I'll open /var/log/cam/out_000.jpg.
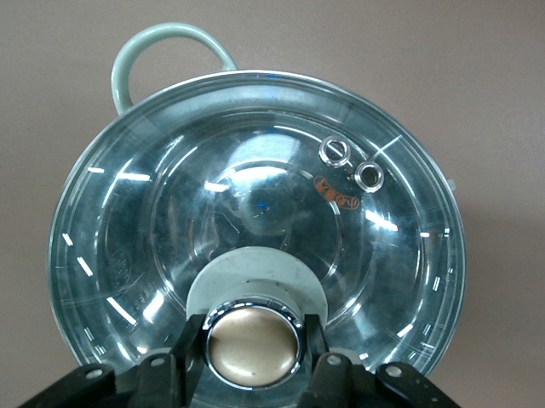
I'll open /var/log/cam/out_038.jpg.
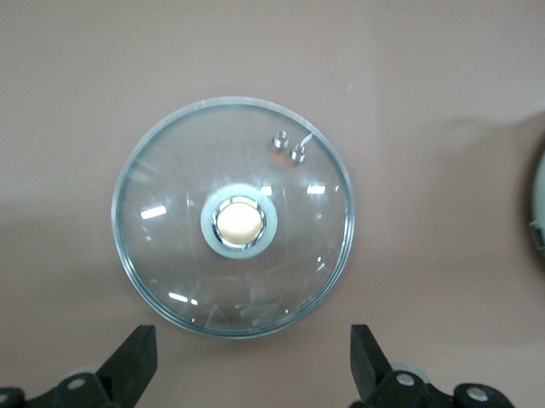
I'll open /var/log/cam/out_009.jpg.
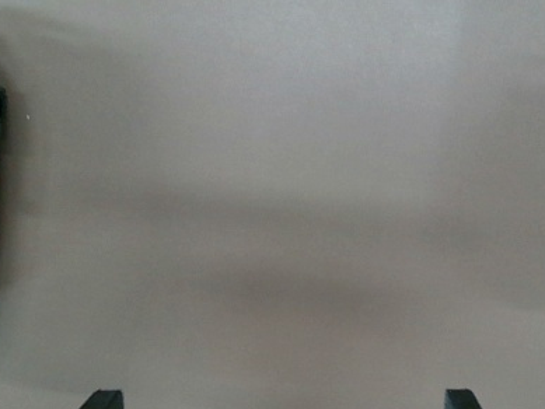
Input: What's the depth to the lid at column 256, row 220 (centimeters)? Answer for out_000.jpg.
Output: 20.5 centimetres.
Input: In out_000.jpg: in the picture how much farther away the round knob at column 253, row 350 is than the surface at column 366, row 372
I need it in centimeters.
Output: 2.3 centimetres.
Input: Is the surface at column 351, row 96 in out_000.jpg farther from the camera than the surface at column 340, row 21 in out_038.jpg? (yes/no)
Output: No.
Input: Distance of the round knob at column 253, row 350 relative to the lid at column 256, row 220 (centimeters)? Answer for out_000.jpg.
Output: 8.4 centimetres.
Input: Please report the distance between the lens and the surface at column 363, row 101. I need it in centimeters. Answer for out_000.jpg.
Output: 17.6 centimetres.
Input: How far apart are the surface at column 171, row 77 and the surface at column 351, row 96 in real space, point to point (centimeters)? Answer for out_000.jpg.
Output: 18.6 centimetres.
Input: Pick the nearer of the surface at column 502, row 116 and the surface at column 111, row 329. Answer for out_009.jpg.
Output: The surface at column 502, row 116.
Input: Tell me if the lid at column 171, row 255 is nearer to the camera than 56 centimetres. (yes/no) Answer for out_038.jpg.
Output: Yes.
